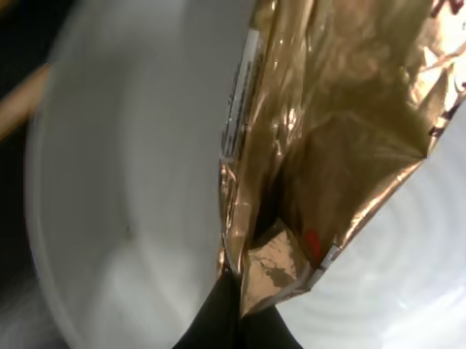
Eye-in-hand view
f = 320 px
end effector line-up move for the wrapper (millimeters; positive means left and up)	(-34, +62)
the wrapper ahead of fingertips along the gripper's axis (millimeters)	17
